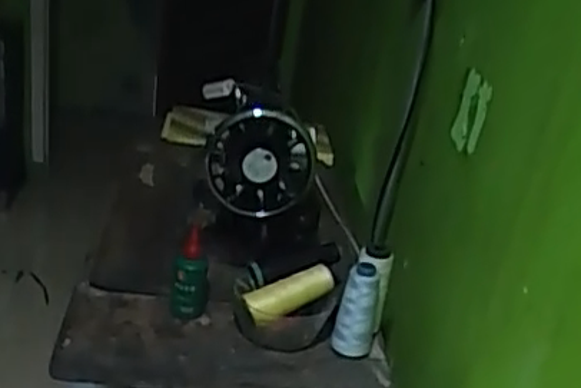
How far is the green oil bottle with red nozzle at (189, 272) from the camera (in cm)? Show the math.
Endpoints: (193, 224), (187, 319)
Real size ≈ 11.6 cm
Size in the image = √((193 − 187)² + (319 − 224)²) = 95 px
Focal length ≈ 810 px
Distance = focal length × real size ÷ size in the image = 810 × 11.6 ÷ 95 = 98.9 cm
